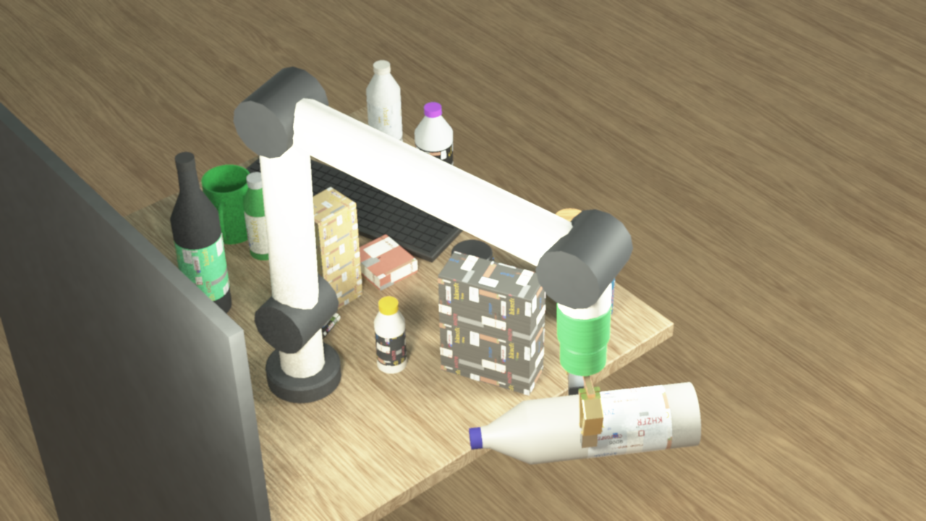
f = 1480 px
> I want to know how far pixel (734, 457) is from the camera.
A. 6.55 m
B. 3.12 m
B. 3.12 m
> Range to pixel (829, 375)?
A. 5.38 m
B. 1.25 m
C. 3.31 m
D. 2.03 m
C. 3.31 m
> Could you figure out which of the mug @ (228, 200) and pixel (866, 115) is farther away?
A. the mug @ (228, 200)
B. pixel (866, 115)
B. pixel (866, 115)
